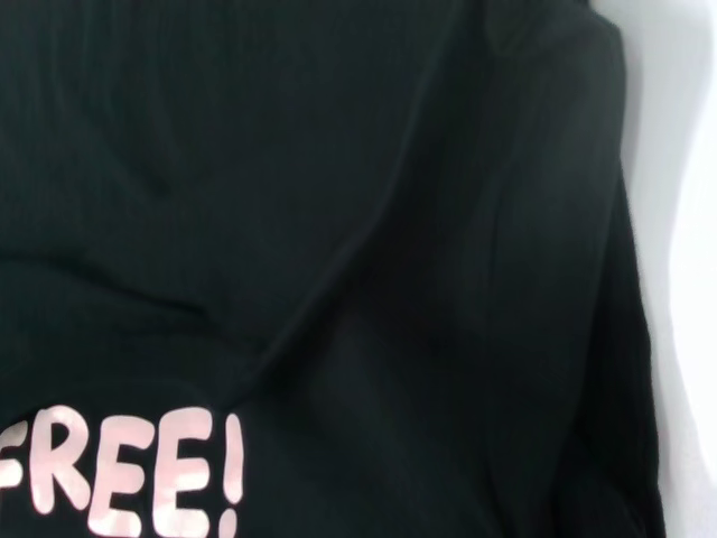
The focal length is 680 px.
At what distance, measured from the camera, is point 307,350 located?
14.41 inches

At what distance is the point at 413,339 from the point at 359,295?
0.037 m

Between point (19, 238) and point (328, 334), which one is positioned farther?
point (19, 238)

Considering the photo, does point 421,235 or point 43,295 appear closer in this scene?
point 421,235

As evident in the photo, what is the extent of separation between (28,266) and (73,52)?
131mm

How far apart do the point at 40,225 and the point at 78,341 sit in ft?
0.246

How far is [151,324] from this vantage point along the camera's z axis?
1.311ft

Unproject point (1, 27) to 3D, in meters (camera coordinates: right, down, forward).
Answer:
(-0.230, -0.154, 0.433)

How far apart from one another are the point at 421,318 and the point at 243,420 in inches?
4.38

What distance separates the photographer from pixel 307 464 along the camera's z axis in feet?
1.152

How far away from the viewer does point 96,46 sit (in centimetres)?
38.1

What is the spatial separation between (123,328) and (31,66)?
0.542ft

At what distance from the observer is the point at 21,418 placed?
0.403 meters

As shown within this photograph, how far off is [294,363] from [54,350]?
15.4cm

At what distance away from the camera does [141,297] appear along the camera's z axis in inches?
15.77

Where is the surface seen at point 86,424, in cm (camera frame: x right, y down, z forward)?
(-15.8, 8.7, 38.9)

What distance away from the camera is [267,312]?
37.5 cm

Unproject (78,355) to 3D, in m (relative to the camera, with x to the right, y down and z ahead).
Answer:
(-0.171, 0.051, 0.408)

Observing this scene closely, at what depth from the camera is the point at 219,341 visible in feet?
1.269

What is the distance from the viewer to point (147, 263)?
0.398 meters
